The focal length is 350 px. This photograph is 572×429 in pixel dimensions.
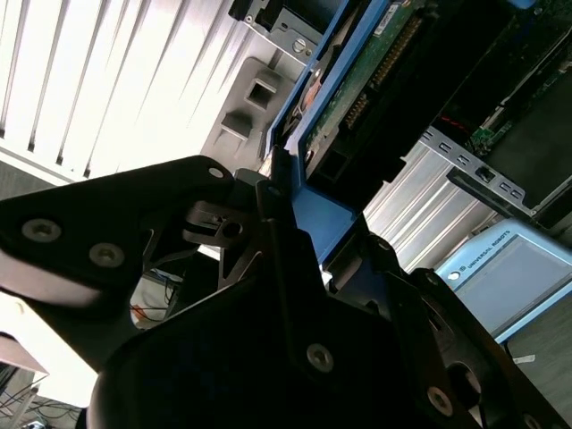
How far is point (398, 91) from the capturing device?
11.1 cm

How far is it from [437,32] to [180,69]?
1.312 feet

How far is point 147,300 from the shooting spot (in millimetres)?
1591

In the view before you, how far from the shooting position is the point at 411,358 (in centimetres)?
7.7

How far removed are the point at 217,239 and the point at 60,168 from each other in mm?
512

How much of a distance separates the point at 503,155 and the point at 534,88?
0.085 meters

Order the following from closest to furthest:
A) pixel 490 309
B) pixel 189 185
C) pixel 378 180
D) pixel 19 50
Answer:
pixel 189 185
pixel 378 180
pixel 19 50
pixel 490 309

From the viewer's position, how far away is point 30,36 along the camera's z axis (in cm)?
42.2

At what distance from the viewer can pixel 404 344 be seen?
0.080 meters

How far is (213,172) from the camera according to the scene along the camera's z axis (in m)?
0.109

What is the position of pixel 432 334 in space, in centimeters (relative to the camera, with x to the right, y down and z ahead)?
(3.6, 3.0, 8.7)

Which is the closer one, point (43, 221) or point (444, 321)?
point (43, 221)

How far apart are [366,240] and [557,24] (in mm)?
389

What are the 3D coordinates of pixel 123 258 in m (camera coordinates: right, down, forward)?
(-0.033, 0.009, 0.072)

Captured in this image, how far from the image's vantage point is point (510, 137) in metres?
0.450

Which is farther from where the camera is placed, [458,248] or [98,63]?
[458,248]

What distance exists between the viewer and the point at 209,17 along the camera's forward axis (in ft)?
1.341

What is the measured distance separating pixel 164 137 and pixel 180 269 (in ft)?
3.536

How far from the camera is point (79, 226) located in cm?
7.3

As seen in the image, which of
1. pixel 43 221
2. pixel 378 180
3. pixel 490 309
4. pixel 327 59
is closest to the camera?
pixel 43 221

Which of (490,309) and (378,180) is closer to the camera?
(378,180)

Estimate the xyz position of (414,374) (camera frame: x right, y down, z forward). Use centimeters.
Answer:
(2.7, 3.4, 7.3)

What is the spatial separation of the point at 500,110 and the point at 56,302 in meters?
0.507
